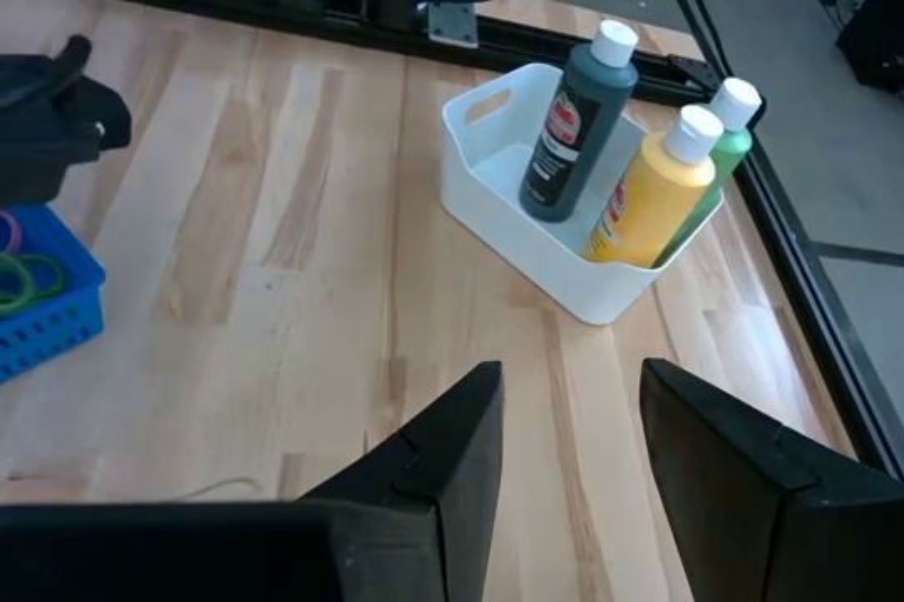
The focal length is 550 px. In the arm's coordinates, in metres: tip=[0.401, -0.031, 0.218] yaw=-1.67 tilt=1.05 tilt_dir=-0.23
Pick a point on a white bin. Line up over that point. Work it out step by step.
White bin: at (595, 290)
Spot straight below the gripper: below the image
Gap right in the image ≈ 0.077 m
Gap up in the image ≈ 0.190 m
Image right, in the arm's axes = (cos(yaw), sin(yaw)) = (cos(-1.67), sin(-1.67)) = (-0.099, -0.995)
Image up, in the arm's axes = (-sin(yaw), cos(yaw)) = (0.995, -0.099)
Move = gap right × image right + gap up × image up = 0.077 × (-0.099, -0.995) + 0.190 × (0.995, -0.099) = (0.181, -0.095) m
Goal = tip + move = (0.401, -0.031) + (0.181, -0.095) = (0.582, -0.126) m
Distance to move = √(0.181² + (-0.095)²) = 0.204 m
Lined up before the move (within 0.02 m)? 0.204 ≥ 0.02, so no
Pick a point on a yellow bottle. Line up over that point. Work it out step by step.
Yellow bottle: at (665, 181)
Spot straight below the gripper: below the image
Gap right in the image ≈ 0.085 m
Gap up in the image ≈ 0.191 m
Image right, in the arm's axes = (cos(yaw), sin(yaw)) = (cos(-1.67), sin(-1.67)) = (-0.099, -0.995)
Image up, in the arm's axes = (-sin(yaw), cos(yaw)) = (0.995, -0.099)
Move = gap right × image right + gap up × image up = 0.085 × (-0.099, -0.995) + 0.191 × (0.995, -0.099) = (0.182, -0.103) m
Goal = tip + move = (0.401, -0.031) + (0.182, -0.103) = (0.583, -0.134) m
Distance to move = √(0.182² + (-0.103)²) = 0.209 m
Lined up before the move (within 0.02 m)? 0.209 ≥ 0.02, so no
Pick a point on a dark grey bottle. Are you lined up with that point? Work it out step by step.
Dark grey bottle: at (598, 81)
Spot straight below the gripper: below the image
Gap right in the image ≈ 0.052 m
Gap up in the image ≈ 0.282 m
Image right, in the arm's axes = (cos(yaw), sin(yaw)) = (cos(-1.67), sin(-1.67)) = (-0.099, -0.995)
Image up, in the arm's axes = (-sin(yaw), cos(yaw)) = (0.995, -0.099)
Move = gap right × image right + gap up × image up = 0.052 × (-0.099, -0.995) + 0.282 × (0.995, -0.099) = (0.275, -0.080) m
Goal = tip + move = (0.401, -0.031) + (0.275, -0.080) = (0.676, -0.111) m
Distance to move = √(0.275² + (-0.080)²) = 0.286 m
Lined up (within 0.02 m)? 0.286 ≥ 0.02, so no
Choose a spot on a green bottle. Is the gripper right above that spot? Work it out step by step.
Green bottle: at (737, 101)
Spot straight below the gripper: below the image
Gap right in the image ≈ 0.136 m
Gap up in the image ≈ 0.258 m
Image right, in the arm's axes = (cos(yaw), sin(yaw)) = (cos(-1.67), sin(-1.67)) = (-0.099, -0.995)
Image up, in the arm's axes = (-sin(yaw), cos(yaw)) = (0.995, -0.099)
Move = gap right × image right + gap up × image up = 0.136 × (-0.099, -0.995) + 0.258 × (0.995, -0.099) = (0.243, -0.161) m
Goal = tip + move = (0.401, -0.031) + (0.243, -0.161) = (0.644, -0.192) m
Distance to move = √(0.243² + (-0.161)²) = 0.291 m
Lined up (within 0.02 m)? 0.291 ≥ 0.02, so no
